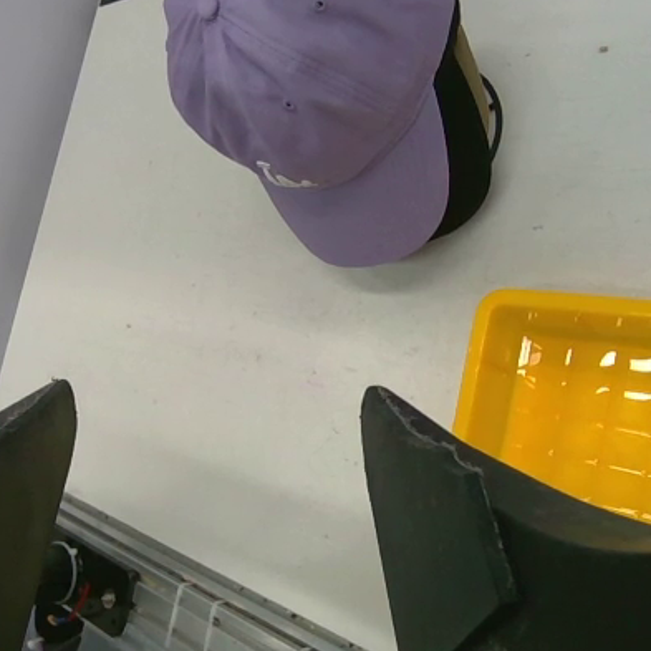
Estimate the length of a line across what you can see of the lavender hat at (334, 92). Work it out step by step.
Real size ~ 17.1 cm
Opposite edges: (171, 92), (433, 92)
Size in the image = 433 - 171 = 262 px
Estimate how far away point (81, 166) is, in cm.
89.2
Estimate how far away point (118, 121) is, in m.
0.86
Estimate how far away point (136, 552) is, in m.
0.67
